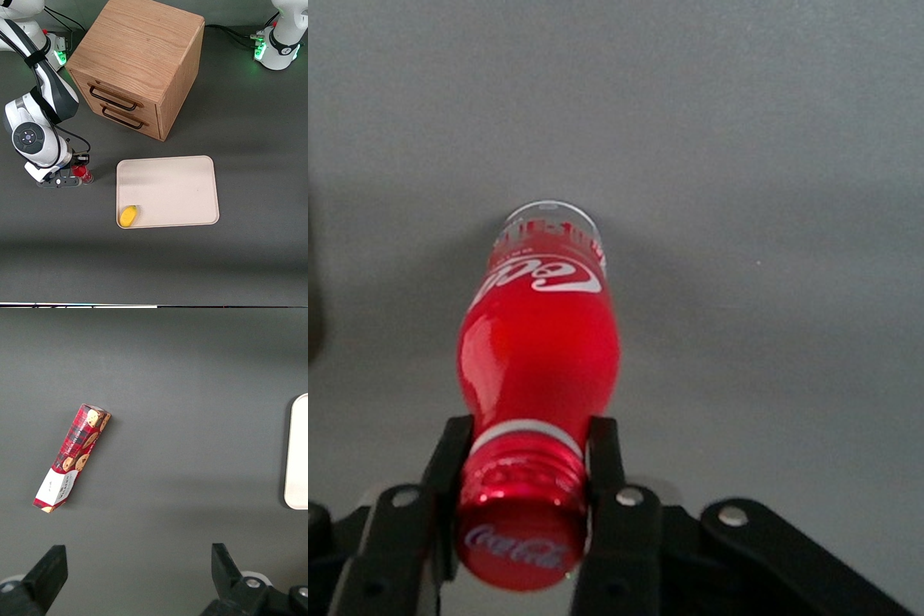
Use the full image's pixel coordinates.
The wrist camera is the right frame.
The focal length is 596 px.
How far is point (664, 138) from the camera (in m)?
0.267
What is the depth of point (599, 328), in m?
0.180
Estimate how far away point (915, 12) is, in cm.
25.5
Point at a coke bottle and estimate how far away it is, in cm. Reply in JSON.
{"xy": [536, 356], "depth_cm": 16.1}
